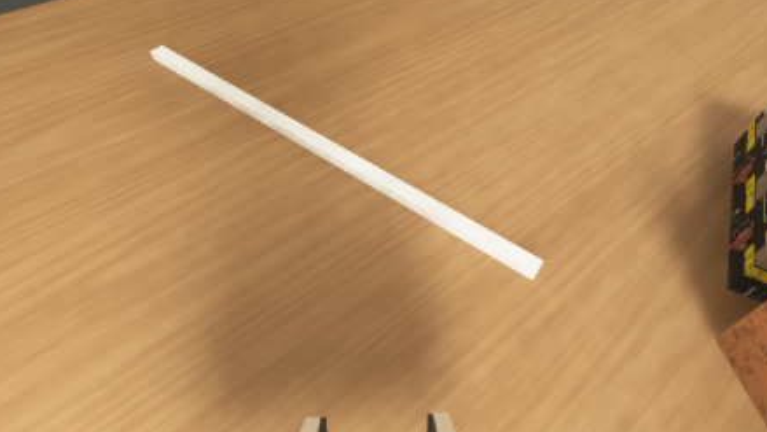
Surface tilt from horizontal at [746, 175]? 90°
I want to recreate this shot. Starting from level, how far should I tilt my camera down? 52°
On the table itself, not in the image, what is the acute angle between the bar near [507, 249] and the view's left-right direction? 36°
